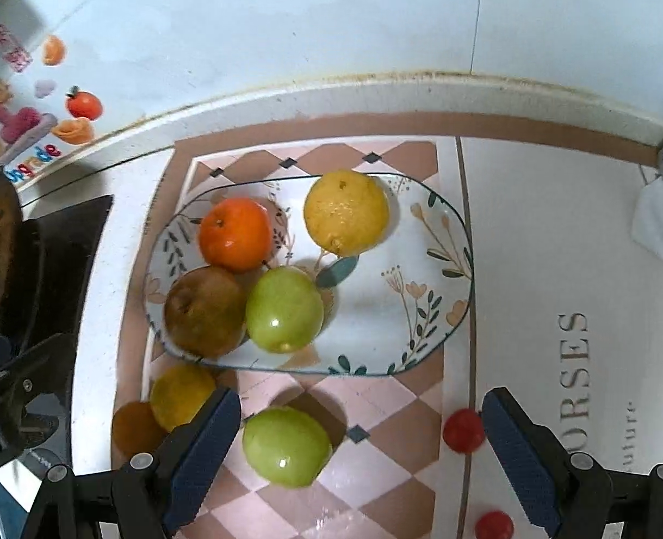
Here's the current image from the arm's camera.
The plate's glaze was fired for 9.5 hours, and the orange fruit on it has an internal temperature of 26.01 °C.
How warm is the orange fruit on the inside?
26.01 °C
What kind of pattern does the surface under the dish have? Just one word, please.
Checkered
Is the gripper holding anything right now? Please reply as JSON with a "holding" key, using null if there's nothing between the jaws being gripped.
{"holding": null}
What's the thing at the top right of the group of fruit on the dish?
It's a yellow lemon.
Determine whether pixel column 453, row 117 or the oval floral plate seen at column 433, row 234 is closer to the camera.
oval floral plate seen at column 433, row 234
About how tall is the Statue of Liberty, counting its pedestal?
It stands about 93 metres tall from the ground to the tip of the torch.
